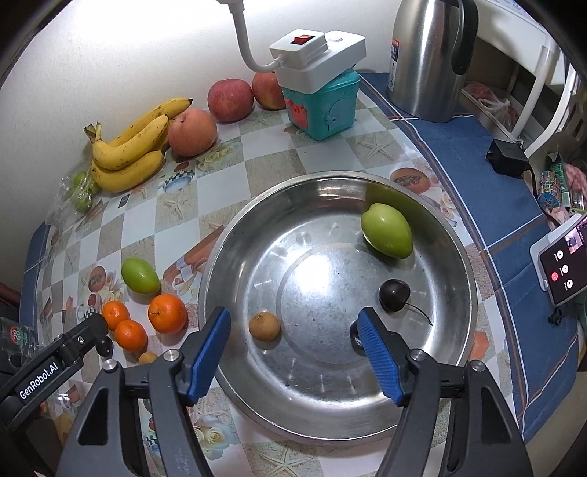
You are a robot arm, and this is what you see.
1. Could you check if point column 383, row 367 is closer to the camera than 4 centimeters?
No
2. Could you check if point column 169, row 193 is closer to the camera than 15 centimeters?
No
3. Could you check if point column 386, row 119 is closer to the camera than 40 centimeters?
Yes
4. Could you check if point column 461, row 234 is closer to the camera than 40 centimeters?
Yes
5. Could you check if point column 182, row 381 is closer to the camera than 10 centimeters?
Yes
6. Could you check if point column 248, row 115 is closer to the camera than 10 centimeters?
No
